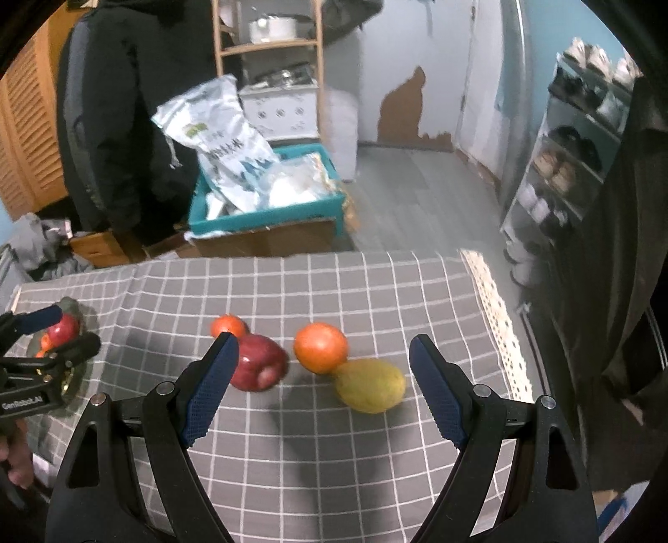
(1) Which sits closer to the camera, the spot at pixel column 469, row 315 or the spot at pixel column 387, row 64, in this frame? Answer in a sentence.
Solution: Of the spot at pixel column 469, row 315 and the spot at pixel column 387, row 64, the shallower in depth is the spot at pixel column 469, row 315.
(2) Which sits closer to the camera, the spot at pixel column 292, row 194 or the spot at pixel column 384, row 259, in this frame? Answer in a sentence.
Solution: Of the spot at pixel column 292, row 194 and the spot at pixel column 384, row 259, the shallower in depth is the spot at pixel column 384, row 259.
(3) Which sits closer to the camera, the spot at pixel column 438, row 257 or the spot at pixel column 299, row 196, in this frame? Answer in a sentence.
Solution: Of the spot at pixel column 438, row 257 and the spot at pixel column 299, row 196, the shallower in depth is the spot at pixel column 438, row 257.
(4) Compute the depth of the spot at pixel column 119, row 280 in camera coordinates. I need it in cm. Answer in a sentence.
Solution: The range from the camera to the spot at pixel column 119, row 280 is 36.9 cm.
